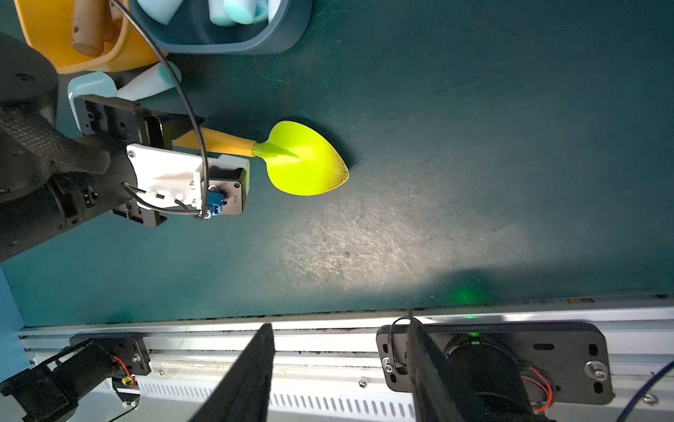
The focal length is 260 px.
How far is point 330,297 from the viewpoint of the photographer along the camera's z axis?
0.314 m

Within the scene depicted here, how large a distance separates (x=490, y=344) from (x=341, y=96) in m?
0.259

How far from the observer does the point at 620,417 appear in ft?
0.806

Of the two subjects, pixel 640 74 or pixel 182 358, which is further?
pixel 182 358

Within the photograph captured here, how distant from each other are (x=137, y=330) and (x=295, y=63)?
47.6cm

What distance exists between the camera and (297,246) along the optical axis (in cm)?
31.1

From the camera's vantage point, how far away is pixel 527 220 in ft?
0.759

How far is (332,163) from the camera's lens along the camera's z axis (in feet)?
0.858

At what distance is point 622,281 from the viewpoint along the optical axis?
0.729 feet

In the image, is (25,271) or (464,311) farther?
(25,271)

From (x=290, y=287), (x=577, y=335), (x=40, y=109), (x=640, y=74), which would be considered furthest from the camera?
(x=290, y=287)

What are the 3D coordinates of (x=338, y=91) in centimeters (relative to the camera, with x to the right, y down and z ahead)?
(0.1, -11.0, 25.1)

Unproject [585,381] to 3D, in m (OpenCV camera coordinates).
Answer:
(0.212, 0.135, 0.234)

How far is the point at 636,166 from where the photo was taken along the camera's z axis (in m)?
0.199

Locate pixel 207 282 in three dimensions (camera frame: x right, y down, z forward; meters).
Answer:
(-0.182, 0.092, 0.371)

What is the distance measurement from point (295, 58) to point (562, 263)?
0.995 ft

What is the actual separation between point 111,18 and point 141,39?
0.286ft

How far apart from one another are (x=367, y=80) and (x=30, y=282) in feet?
2.427

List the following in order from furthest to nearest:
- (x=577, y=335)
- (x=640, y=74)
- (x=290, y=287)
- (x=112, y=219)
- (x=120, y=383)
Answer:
(x=120, y=383), (x=112, y=219), (x=290, y=287), (x=577, y=335), (x=640, y=74)

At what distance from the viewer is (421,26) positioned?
217mm

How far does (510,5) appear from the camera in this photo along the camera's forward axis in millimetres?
195

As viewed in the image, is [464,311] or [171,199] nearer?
[171,199]

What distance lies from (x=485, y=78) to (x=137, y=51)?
33.4 cm
